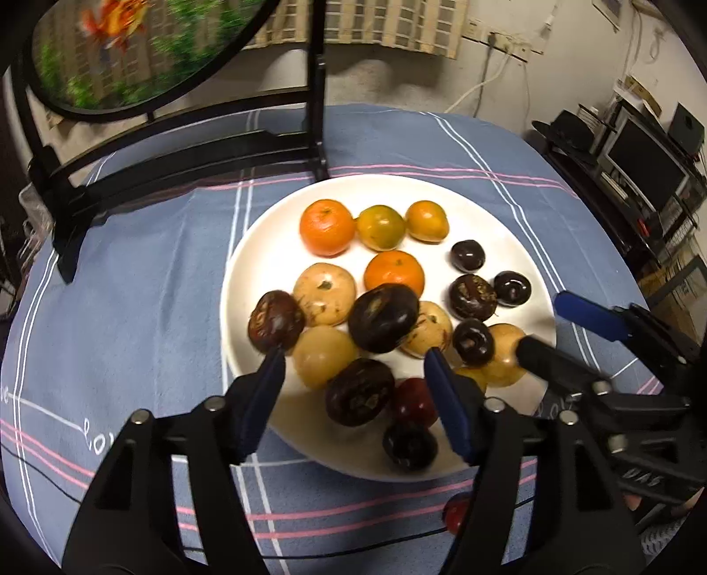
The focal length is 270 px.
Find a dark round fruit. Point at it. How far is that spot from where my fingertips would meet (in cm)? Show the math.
Where the fingertips would meet: pixel (352, 351), depth ≈ 13.1 cm
Dark round fruit: pixel (384, 314), depth ≈ 14.2 cm
Ahead = object depth - fingertip depth = 14.2 - 13.1 = 1.1 cm
Right of the fingertips ≈ 1.7 cm
Down from the fingertips ≈ -1.7 cm
Distance = √(ahead² + right² + down²) = √(1.1² + 1.7² + (-1.7)²) = 2.6 cm
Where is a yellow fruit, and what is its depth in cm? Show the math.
Pixel: (379, 224)
Opposite edges: (356, 228), (404, 228)
Span in the image = 404 - 356 = 48 px
Physical span ≈ 3.9 cm
Depth = focal length × physical span / span in the image = 270 × 3.9 / 48 = 21.9 cm
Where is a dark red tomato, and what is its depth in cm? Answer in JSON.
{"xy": [411, 404], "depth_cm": 13.9}
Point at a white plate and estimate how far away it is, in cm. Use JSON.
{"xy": [271, 256], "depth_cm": 20.6}
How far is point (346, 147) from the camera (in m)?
0.324
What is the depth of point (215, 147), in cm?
23.5
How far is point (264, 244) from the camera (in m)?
0.204
